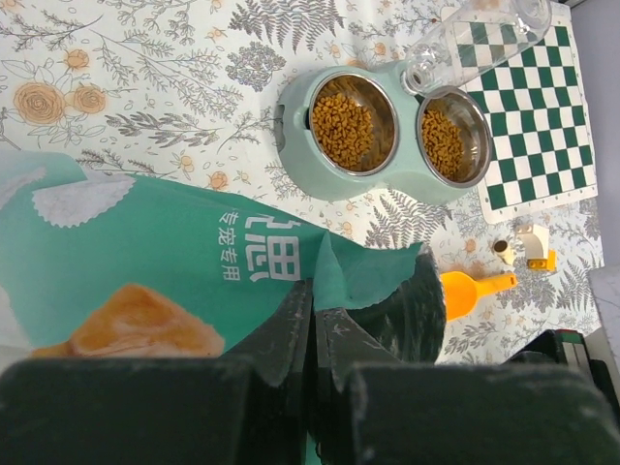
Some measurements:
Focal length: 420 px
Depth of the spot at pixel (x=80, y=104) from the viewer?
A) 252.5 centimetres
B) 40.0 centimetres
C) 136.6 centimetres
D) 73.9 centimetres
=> B
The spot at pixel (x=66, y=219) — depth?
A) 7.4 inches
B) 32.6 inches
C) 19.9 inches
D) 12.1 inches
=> A
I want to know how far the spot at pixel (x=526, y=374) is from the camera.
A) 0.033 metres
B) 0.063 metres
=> A
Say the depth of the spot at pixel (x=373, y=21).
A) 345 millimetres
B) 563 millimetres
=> B
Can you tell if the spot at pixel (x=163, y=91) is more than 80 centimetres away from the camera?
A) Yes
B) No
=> B
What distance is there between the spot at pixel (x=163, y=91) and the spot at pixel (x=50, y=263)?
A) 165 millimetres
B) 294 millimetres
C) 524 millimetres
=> B
